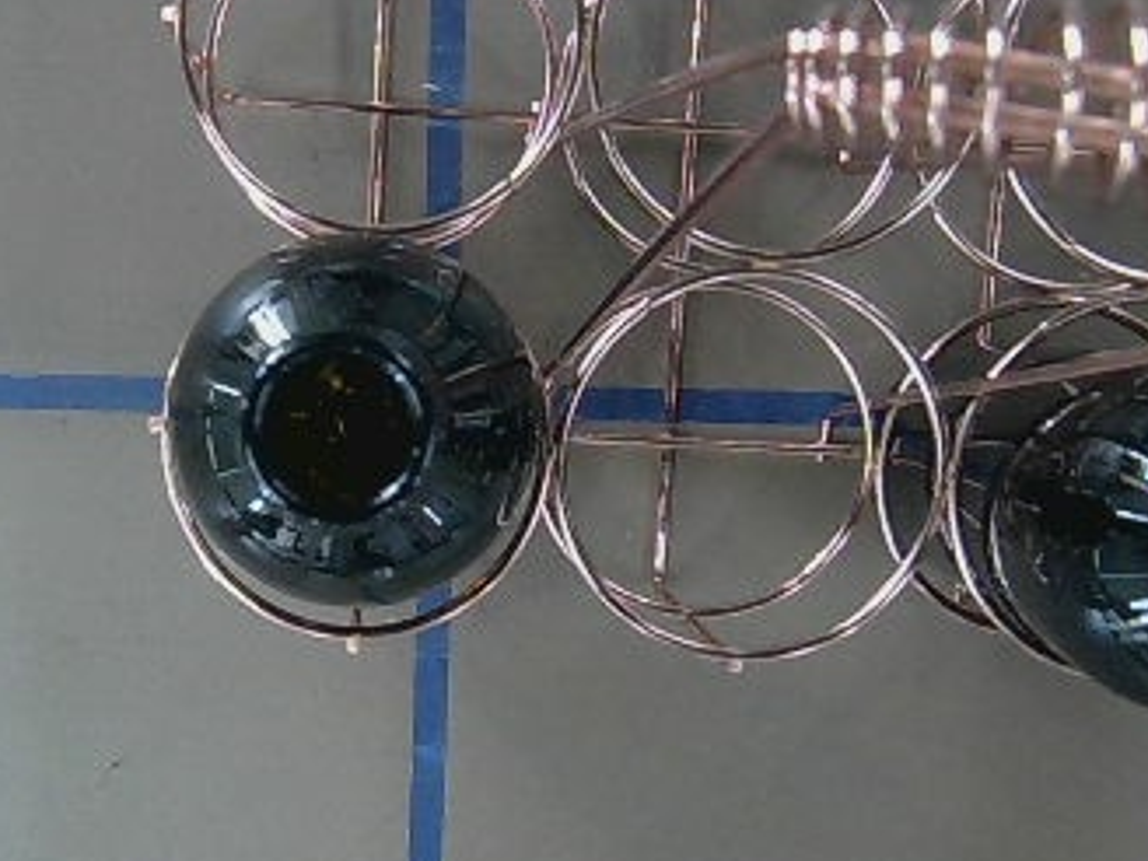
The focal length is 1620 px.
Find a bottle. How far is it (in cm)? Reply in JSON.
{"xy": [351, 404], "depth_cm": 21.1}
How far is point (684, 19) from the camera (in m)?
0.452
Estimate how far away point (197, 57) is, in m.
0.451
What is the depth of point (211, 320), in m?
0.309
